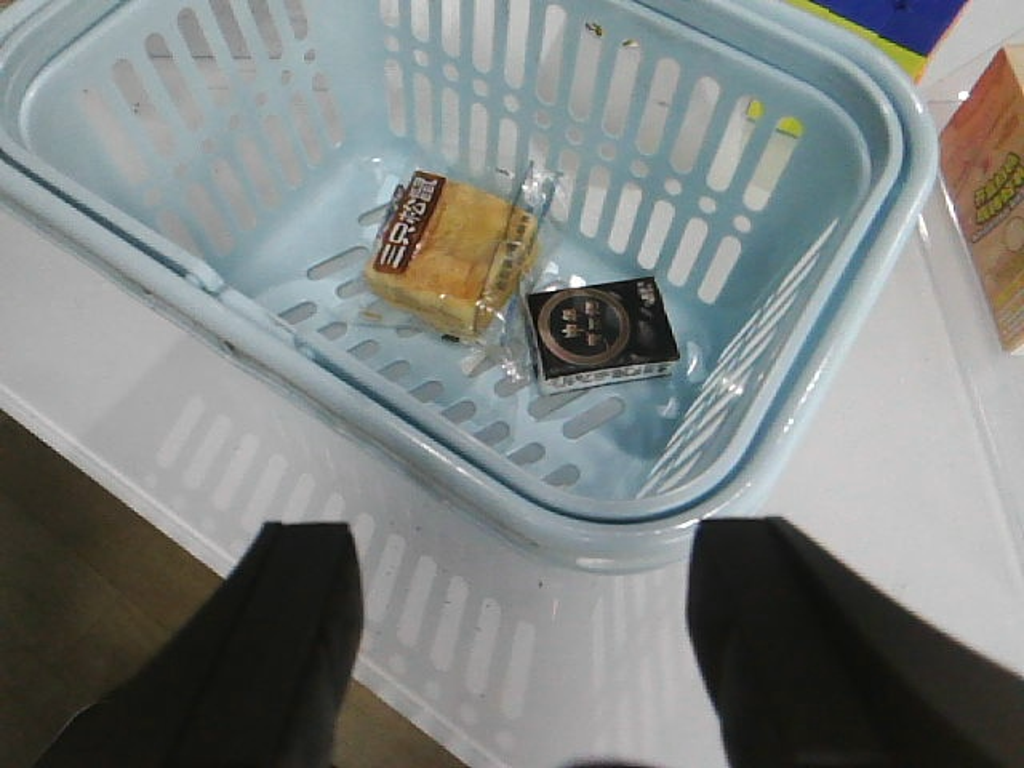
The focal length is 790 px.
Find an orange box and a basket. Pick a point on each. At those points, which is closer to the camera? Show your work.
Orange box: at (983, 136), depth: about 46.3 cm
Basket: at (215, 148), depth: about 39.3 cm
Compare the depths: 39.3 < 46.3
Closer: basket
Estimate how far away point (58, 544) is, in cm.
109.4
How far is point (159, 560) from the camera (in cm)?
108.8
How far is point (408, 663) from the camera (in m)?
0.372
